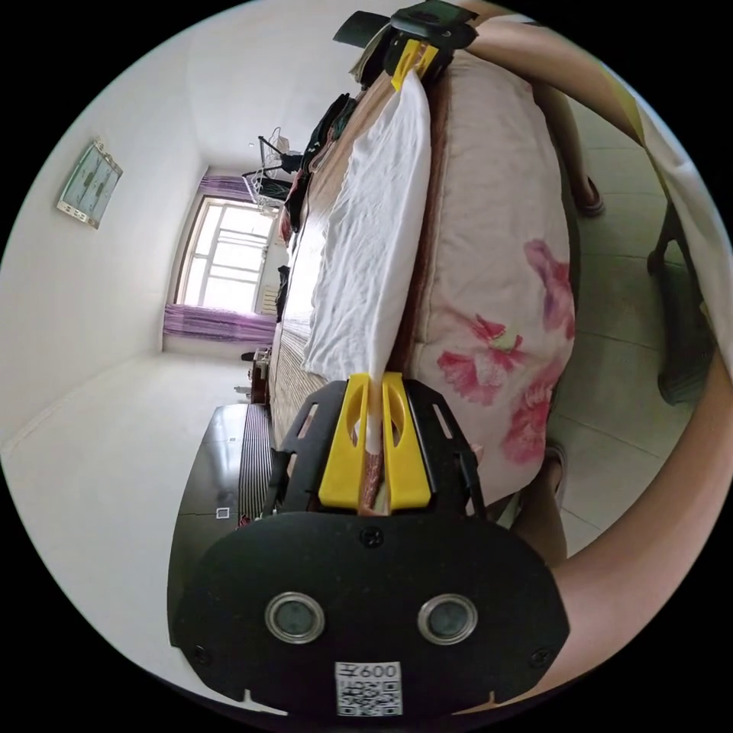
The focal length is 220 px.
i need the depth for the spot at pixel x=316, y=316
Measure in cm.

49.8

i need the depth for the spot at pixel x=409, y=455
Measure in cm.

7.6

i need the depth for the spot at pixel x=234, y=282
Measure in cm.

375.3

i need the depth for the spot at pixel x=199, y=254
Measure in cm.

322.8

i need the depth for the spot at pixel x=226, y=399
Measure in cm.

254.1

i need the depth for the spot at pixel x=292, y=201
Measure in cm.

121.7

